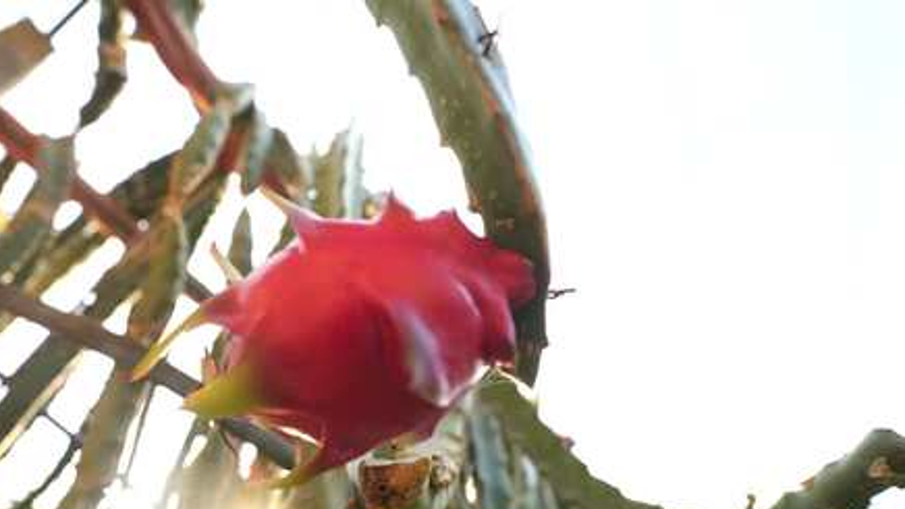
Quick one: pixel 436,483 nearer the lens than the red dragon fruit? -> no
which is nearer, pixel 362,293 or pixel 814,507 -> That would be pixel 362,293.
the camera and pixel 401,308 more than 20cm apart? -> yes
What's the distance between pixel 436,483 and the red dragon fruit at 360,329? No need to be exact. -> Somewhere around 17cm.
